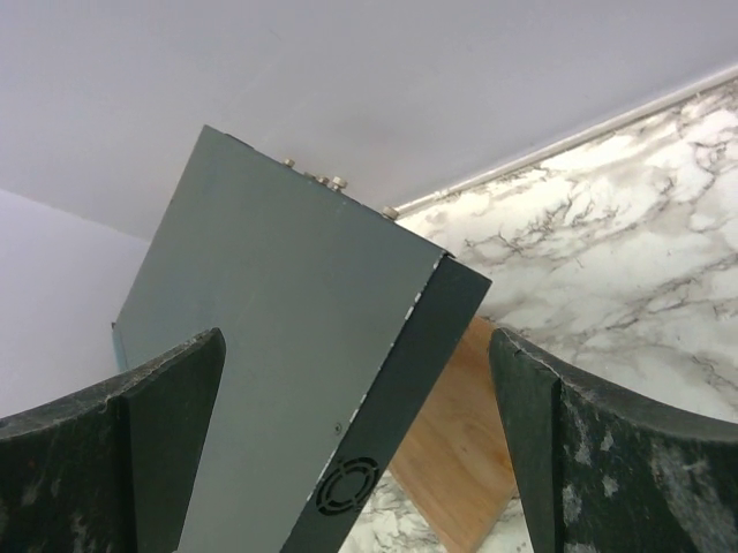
Query: what depth is pixel [622, 85] at
(in cm) Roughly is fine. Number only.
Result: 50
Query: Could you estimate how far pixel [361, 326] is from the camera, in cm? Roughly is fine. Number only.
Result: 23
Query: Which has the larger distance to the camera, pixel [609, 282] or pixel [85, 447]?
Result: pixel [609, 282]
Query: Pixel [83, 324] farther than pixel [132, 451] by, in cm? Roughly is fine. Number only.
Result: 79
Query: Based on this photo, what's the distance between pixel [609, 282] and pixel [85, 447], in cm? Roughly is fine. Number only.
Result: 48
